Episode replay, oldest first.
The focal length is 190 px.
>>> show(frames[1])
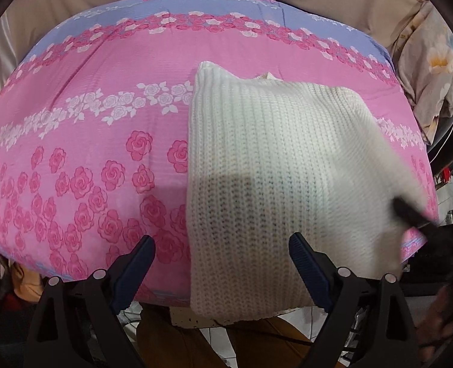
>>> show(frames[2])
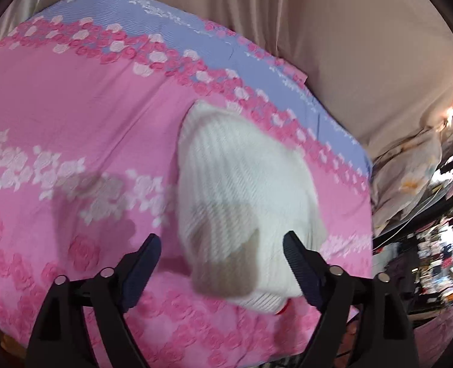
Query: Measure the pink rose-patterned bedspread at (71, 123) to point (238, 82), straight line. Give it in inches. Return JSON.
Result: {"value_in": 13.6}
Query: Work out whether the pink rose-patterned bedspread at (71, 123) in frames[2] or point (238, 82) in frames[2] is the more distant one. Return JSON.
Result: {"value": "point (238, 82) in frames[2]"}
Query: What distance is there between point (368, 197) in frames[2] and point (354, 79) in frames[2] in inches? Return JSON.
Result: {"value_in": 21.0}
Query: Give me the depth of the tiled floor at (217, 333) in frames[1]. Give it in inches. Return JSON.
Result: {"value_in": 27.2}
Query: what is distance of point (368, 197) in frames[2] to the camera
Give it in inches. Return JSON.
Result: {"value_in": 27.0}
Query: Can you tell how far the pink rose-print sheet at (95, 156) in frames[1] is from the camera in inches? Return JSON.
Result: {"value_in": 7.5}
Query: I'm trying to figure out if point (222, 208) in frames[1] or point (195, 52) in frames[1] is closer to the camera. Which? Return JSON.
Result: {"value": "point (222, 208) in frames[1]"}
